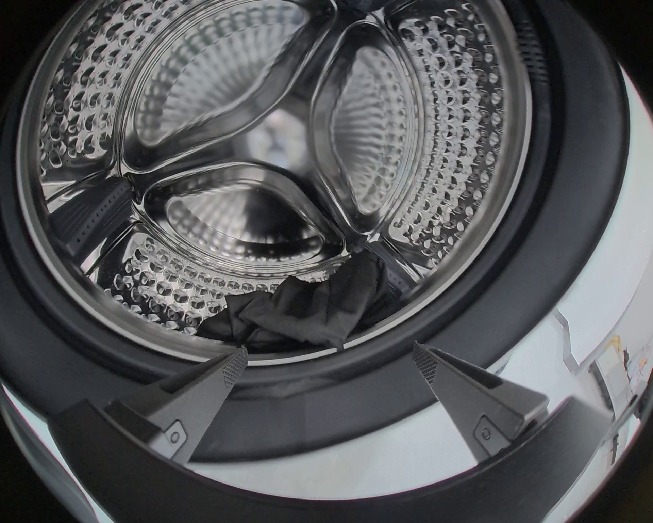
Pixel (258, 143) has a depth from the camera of nineteen centimetres.
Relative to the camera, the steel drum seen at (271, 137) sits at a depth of nineteen centimetres.
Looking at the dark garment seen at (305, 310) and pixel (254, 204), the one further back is pixel (254, 204).
